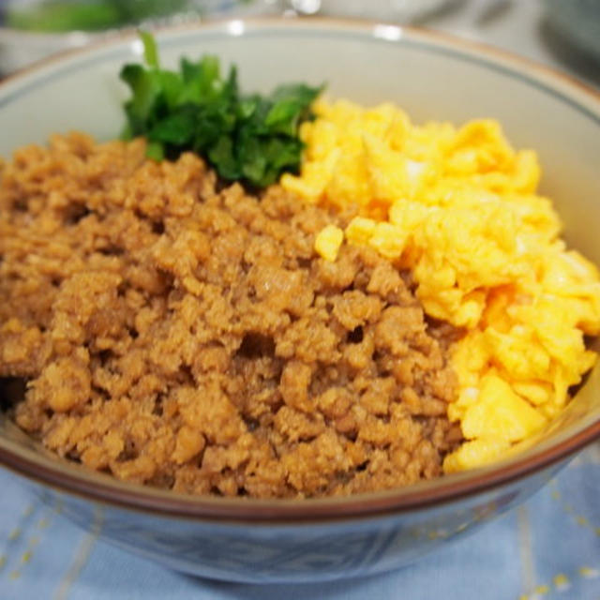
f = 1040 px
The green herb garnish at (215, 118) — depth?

It's roughly 25.4 cm from the lens.

